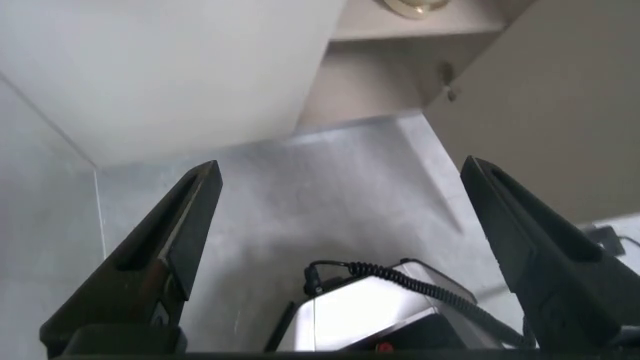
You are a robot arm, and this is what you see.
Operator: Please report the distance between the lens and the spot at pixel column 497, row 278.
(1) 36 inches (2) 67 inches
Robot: 1
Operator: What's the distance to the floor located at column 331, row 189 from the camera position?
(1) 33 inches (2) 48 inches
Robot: 1
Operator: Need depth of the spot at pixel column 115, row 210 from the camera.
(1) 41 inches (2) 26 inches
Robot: 2
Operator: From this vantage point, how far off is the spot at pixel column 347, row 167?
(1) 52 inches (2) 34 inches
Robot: 2
